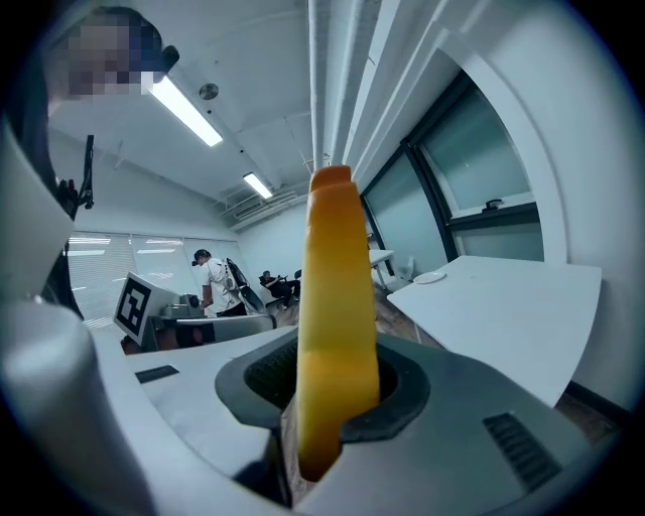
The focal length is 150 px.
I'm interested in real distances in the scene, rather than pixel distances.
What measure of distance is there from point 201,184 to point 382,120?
3491 mm

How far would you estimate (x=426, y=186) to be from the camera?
1.12 meters

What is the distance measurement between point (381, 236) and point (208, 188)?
3.88 meters

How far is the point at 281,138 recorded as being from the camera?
2311mm

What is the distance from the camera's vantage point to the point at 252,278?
4.63 meters

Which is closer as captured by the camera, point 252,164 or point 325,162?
point 325,162

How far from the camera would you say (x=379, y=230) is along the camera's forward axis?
2.79 meters

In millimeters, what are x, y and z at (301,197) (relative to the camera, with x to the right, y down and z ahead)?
(-685, -1736, 4340)

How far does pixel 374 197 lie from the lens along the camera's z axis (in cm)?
241.1

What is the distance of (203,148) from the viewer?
1.76 metres

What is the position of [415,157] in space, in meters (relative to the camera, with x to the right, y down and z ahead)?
(0.801, -0.863, 1.095)

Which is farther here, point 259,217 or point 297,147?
point 259,217

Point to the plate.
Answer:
(430,277)

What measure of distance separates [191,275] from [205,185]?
6.280ft

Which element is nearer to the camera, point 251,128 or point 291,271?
point 251,128

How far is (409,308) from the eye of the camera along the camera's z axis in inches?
23.64

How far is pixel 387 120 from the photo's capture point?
2.849ft

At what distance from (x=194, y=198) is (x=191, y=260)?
5.091 feet
